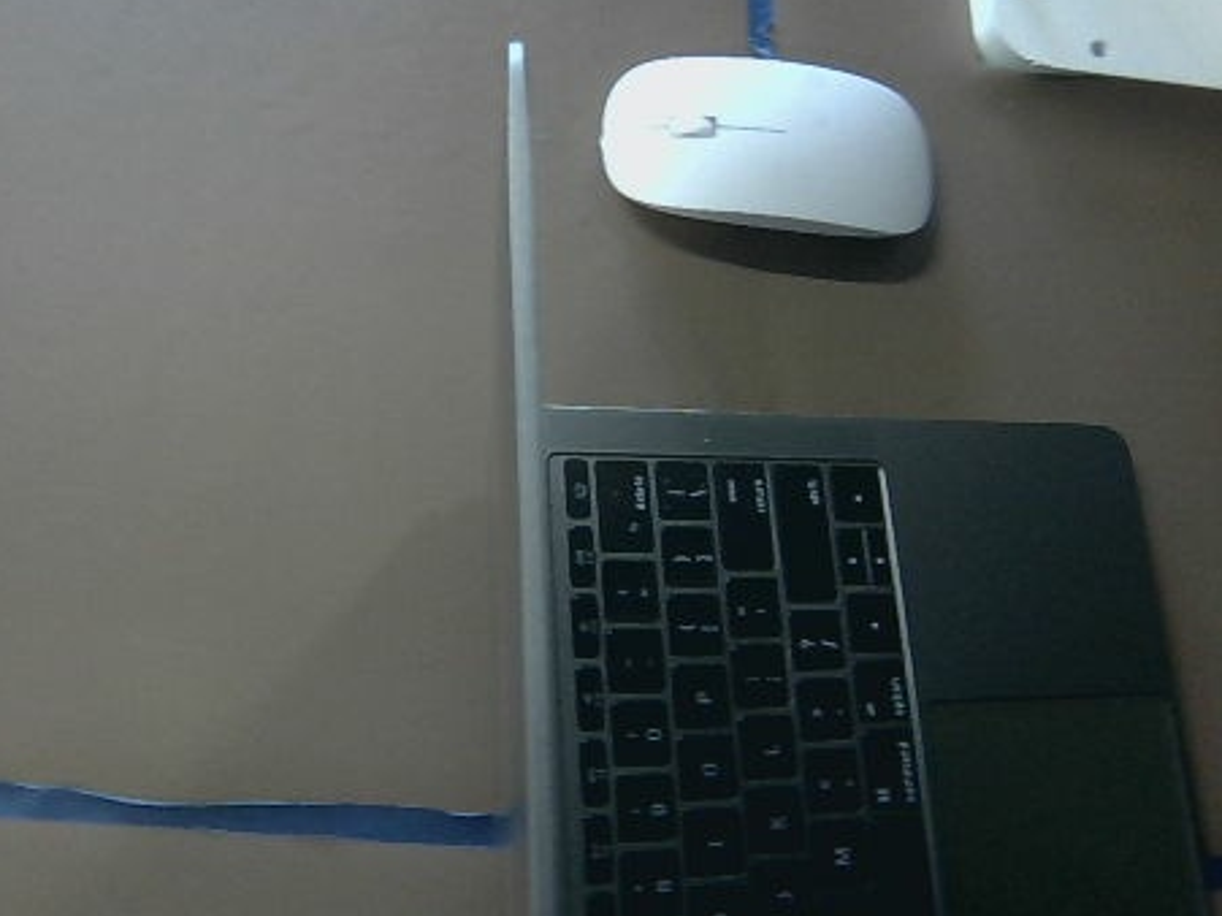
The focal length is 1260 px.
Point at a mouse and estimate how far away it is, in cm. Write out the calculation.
Location: (743, 142)
Edges: (602, 123), (931, 162)
Apparent size = sqrt((931 - 602)**2 + (162 - 123)**2) = 331 px
Physical size ~ 11.1 cm
Depth = focal length * physical size / apparent size = 1260 * 11.1 / 331 = 42.3 cm
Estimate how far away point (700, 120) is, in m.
0.409
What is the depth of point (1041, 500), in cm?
39.5
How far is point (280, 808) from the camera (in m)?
0.354
